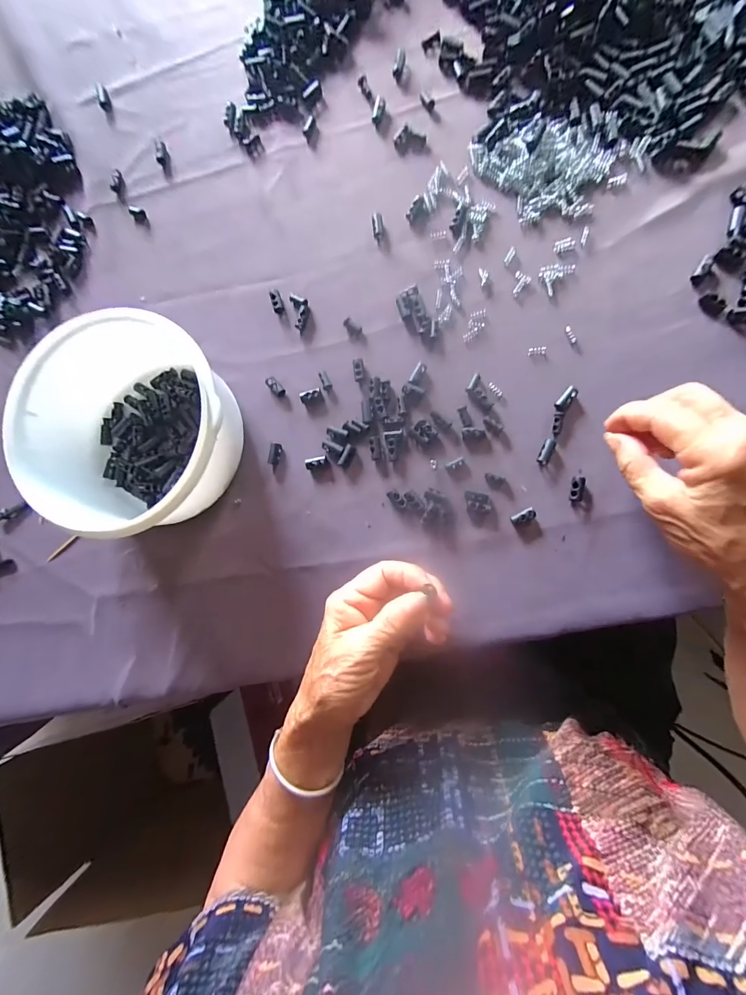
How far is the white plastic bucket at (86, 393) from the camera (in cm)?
30.5
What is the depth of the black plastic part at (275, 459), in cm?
32.9
